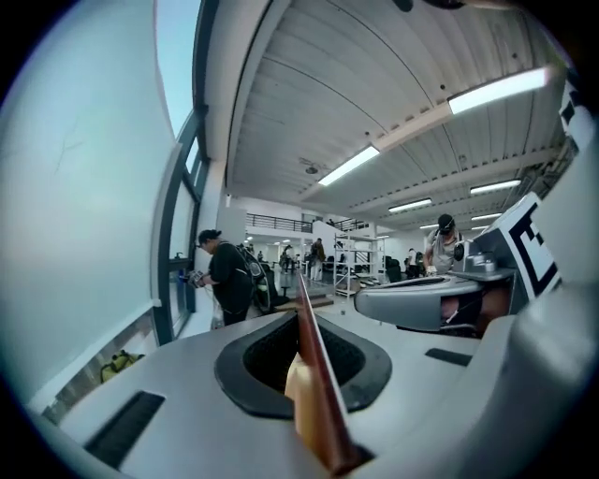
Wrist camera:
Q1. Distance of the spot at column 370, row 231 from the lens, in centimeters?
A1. 483.2 cm.

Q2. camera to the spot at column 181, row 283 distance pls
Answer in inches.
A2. 55.9 in.

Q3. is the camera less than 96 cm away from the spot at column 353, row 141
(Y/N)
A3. N.

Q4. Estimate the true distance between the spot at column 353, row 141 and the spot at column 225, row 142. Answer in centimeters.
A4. 180.9 cm.

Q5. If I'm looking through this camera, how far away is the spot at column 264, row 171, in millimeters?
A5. 2693 mm.

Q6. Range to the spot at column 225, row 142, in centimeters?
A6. 148.5 cm.

